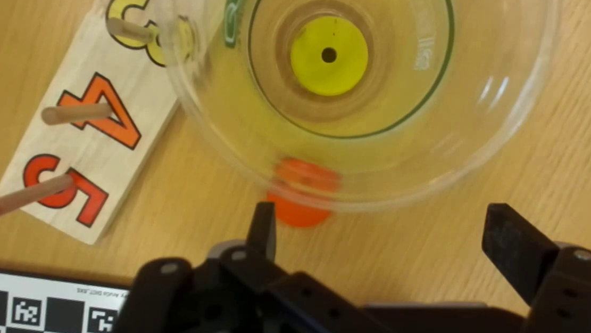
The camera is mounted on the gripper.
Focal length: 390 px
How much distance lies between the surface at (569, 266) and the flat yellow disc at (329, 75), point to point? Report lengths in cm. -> 12.3 centimeters
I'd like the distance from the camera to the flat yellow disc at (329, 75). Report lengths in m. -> 0.187 meters
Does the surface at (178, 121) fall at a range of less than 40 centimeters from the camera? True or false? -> true
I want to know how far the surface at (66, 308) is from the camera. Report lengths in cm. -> 21.4 centimeters
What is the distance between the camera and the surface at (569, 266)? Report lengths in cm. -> 10.7 centimeters
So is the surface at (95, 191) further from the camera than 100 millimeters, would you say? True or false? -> true
